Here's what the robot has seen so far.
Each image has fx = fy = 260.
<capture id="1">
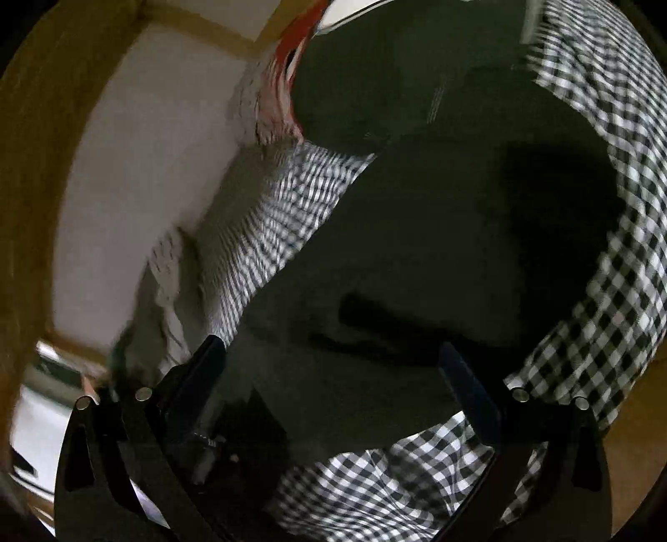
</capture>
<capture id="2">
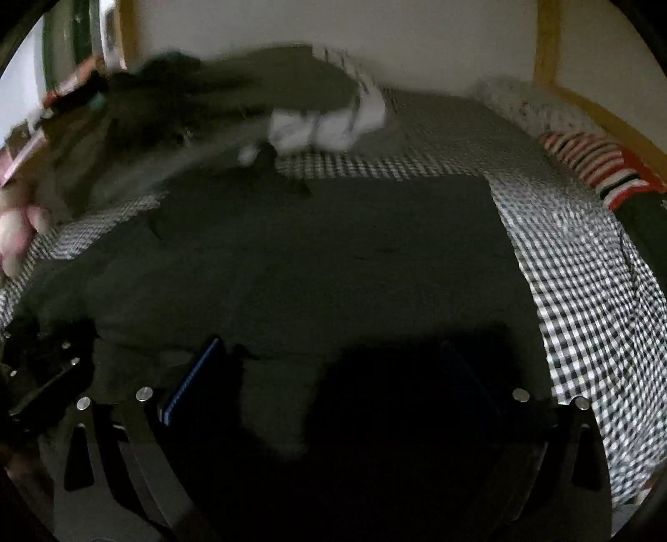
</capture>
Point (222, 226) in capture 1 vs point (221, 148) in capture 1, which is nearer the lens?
point (222, 226) in capture 1
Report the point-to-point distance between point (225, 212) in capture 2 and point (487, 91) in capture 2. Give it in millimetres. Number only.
1056
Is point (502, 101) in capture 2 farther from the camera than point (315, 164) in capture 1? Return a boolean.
true
